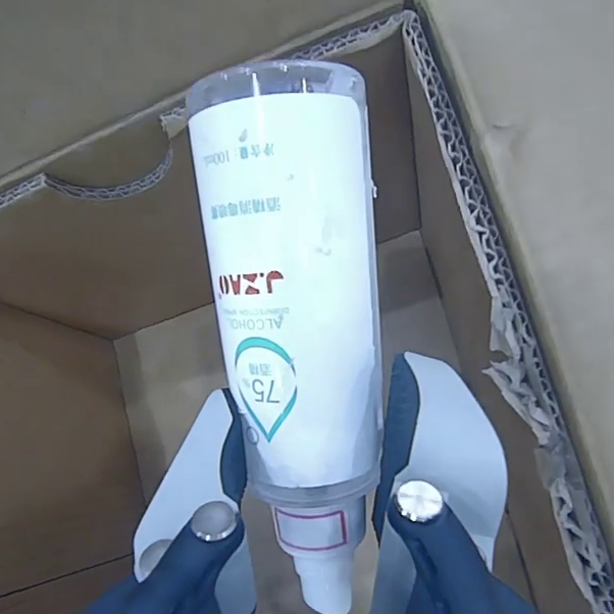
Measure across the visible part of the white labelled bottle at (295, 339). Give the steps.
True size: about 3.3 cm
Opposite edges: (222, 347), (379, 332)
Size in the image = sqrt((379 - 222)^2 + (347 - 332)^2) = 158 px
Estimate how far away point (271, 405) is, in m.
0.102
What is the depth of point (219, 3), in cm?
14.8
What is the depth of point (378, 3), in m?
0.152
